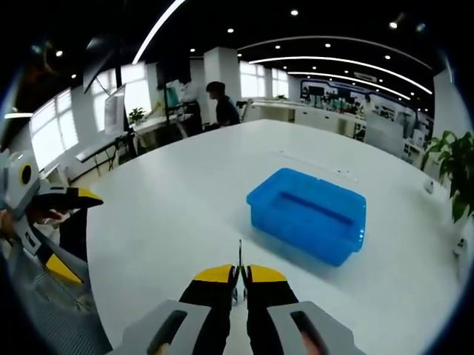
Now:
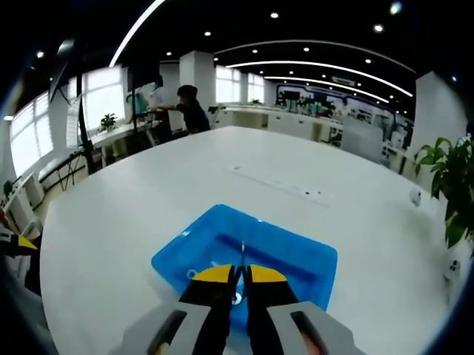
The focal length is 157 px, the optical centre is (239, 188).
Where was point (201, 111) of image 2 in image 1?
[231, 105]
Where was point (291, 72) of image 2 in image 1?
[314, 68]
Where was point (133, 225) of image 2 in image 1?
[202, 190]
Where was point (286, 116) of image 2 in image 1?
[313, 111]
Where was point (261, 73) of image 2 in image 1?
[285, 68]
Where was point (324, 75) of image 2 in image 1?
[346, 71]
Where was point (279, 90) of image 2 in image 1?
[303, 85]
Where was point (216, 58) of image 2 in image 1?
[240, 54]
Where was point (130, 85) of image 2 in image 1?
[161, 80]
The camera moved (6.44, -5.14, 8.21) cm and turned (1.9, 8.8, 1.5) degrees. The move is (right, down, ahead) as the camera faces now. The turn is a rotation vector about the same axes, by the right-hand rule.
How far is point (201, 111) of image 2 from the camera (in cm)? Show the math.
Same point in image 1: (231, 105)
Lens distortion: too large to triangulate
Depth: about 164.5 cm
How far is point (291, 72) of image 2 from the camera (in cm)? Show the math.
Same point in image 1: (314, 68)
Lens distortion: too large to triangulate
Depth: about 427.2 cm
